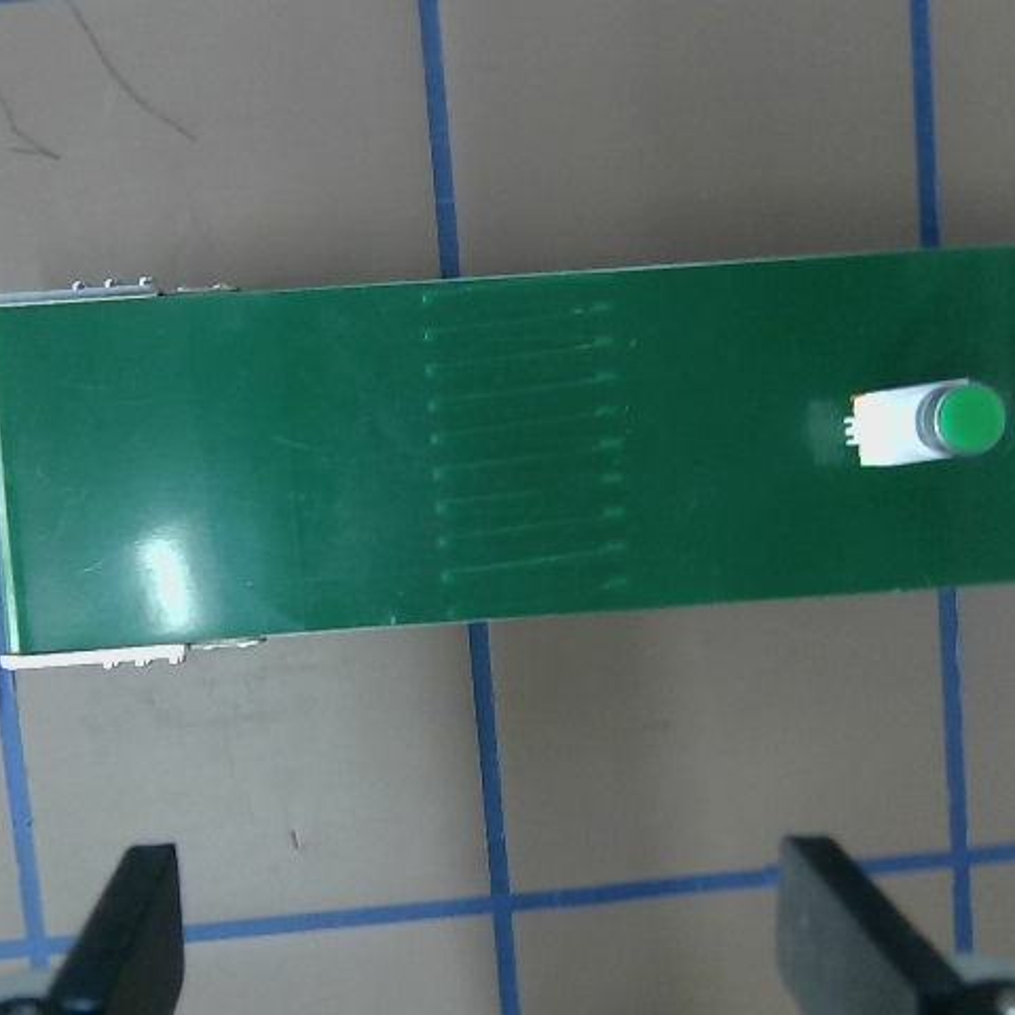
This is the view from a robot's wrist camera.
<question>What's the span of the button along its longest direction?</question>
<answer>Approximately 2.5 in.</answer>
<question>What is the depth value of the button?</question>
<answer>Approximately 14.8 in.</answer>
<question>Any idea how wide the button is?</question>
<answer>Approximately 1.2 in.</answer>
